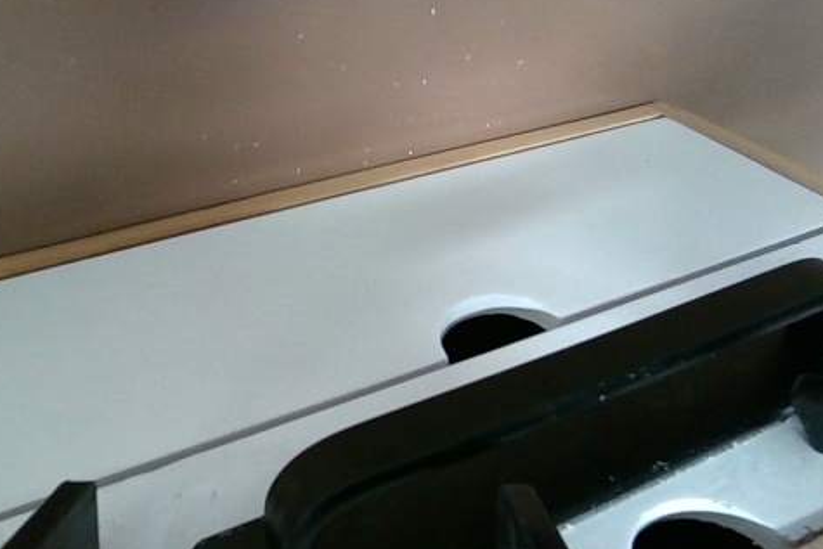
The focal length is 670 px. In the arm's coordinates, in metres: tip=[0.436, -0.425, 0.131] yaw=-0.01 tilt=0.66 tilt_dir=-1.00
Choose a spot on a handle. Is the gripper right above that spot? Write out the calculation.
Handle: pixel (558, 411)
Spot straight below the gripper: (297, 498)
Offset right in the image: about 0.055 m
Offset up in the image: about 0.030 m
Image right, in the arm's axes = (cos(yaw), sin(yaw)) = (cos(-0.01), sin(-0.01)) = (1.000, -0.010)
Image up, in the arm's axes = (-sin(yaw), cos(yaw)) = (0.010, 1.000)
Move = offset right * image right + offset up * image up = 0.055 * (1.000, -0.010) + 0.030 * (0.010, 1.000) = (0.055, 0.029) m
Goal = tip + move = (0.436, -0.425) + (0.055, 0.029) = (0.491, -0.396) m
Distance to move = sqrt(0.055^2 + 0.029^2) = 0.062 m
Lined up (within 0.02 m)? 0.062 >= 0.02, so no
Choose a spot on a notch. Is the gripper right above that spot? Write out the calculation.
Notch: pixel (492, 333)
Spot straight below the gripper: (297, 498)
Offset right in the image: about 0.080 m
Offset up in the image: about -0.004 m
Image right, in the arm's axes = (cos(yaw), sin(yaw)) = (cos(-0.01), sin(-0.01)) = (1.000, -0.010)
Image up, in the arm's axes = (-sin(yaw), cos(yaw)) = (0.010, 1.000)
Move = offset right * image right + offset up * image up = 0.080 * (1.000, -0.010) + (-0.004) * (0.010, 1.000) = (0.080, -0.005) m
Goal = tip + move = (0.436, -0.425) + (0.080, -0.005) = (0.516, -0.430) m
Distance to move = sqrt(0.080^2 + (-0.005)^2) = 0.080 m
Lined up (within 0.02 m)? 0.080 >= 0.02, so no
